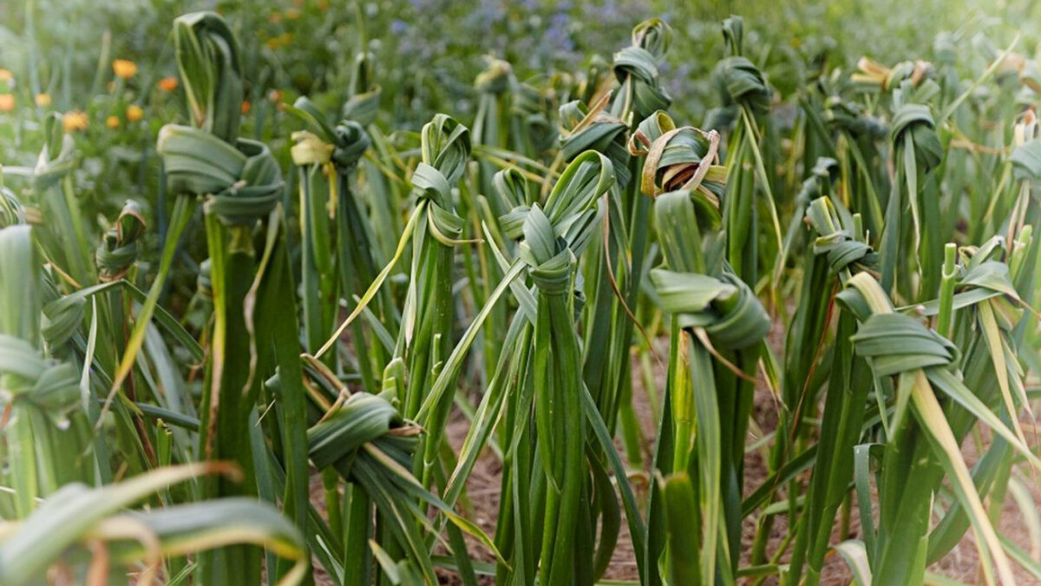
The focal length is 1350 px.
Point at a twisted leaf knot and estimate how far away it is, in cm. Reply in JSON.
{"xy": [222, 172], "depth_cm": 80.6}
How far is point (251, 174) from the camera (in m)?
0.81
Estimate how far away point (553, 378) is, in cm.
105.0
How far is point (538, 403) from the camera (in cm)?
105.9
